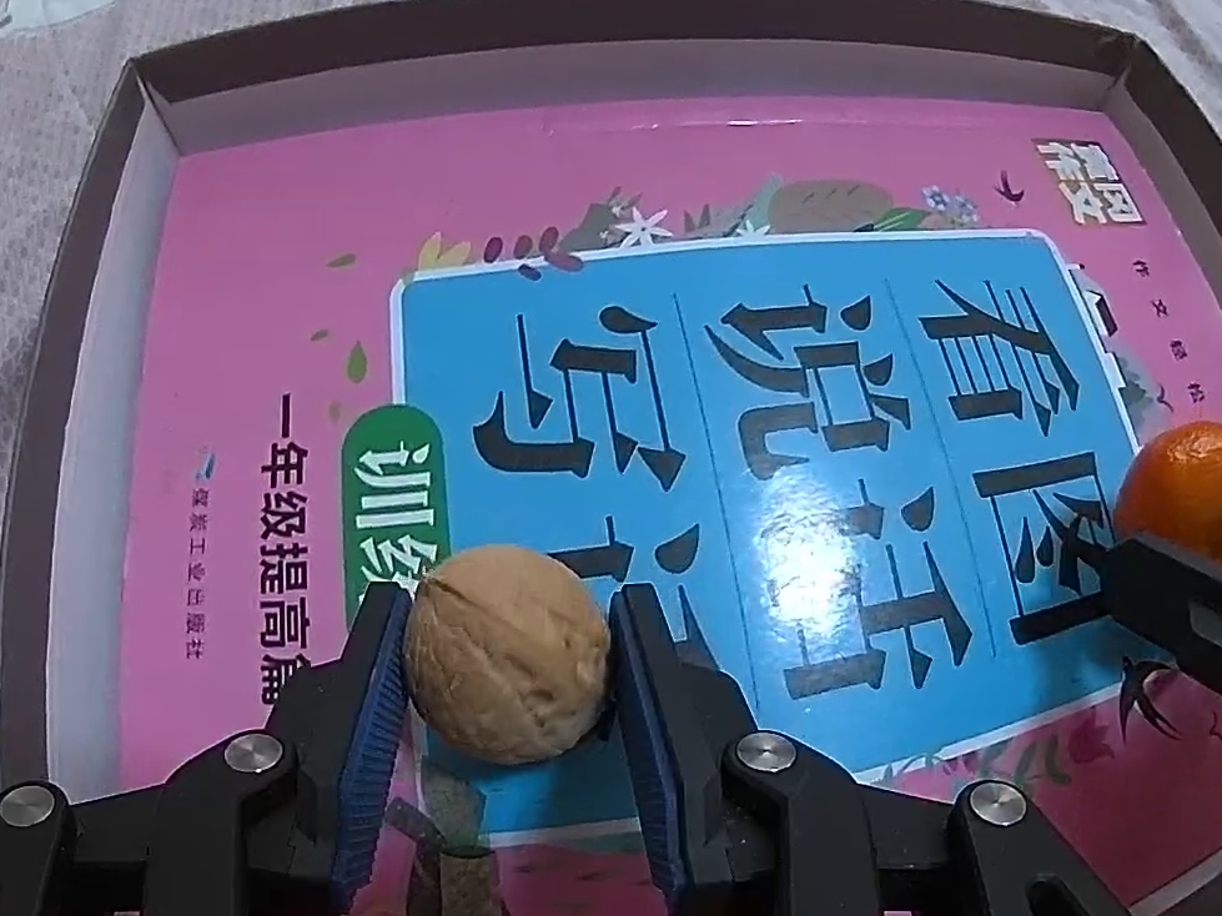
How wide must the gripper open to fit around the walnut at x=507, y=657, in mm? around 28mm
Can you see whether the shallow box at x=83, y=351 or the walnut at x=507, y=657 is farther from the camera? the shallow box
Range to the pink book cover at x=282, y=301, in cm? around 16.0cm
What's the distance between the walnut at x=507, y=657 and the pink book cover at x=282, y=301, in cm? around 9.8cm
